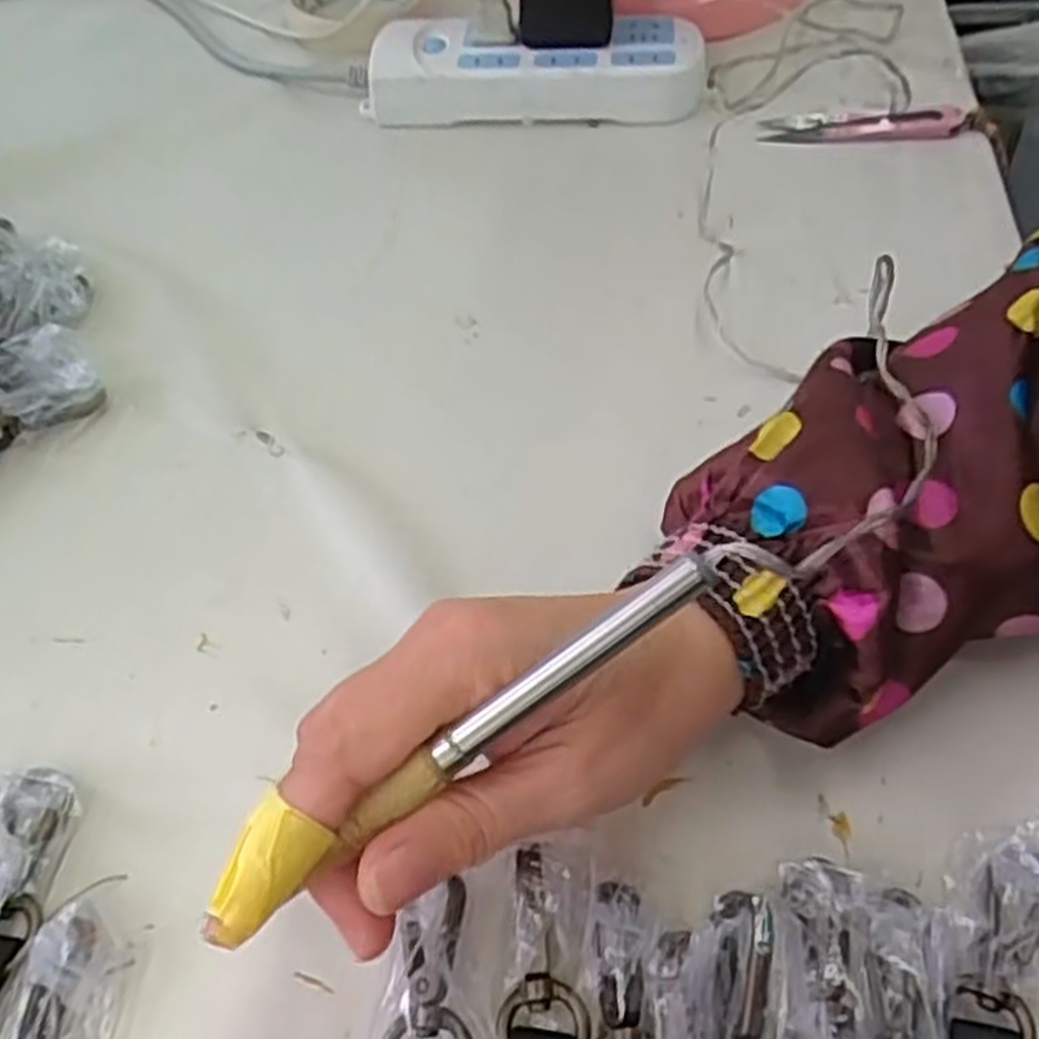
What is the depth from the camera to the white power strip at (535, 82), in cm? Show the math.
Opposite edges: (366, 72), (707, 72)
True size across the line of sight ≈ 19.4 cm
Size in pixels = 707 - 366 = 341 px
Focal length ≈ 950 px
Distance from the camera = focal length × true size / size in pixels = 950 × 19.4 / 341 = 54.0 cm
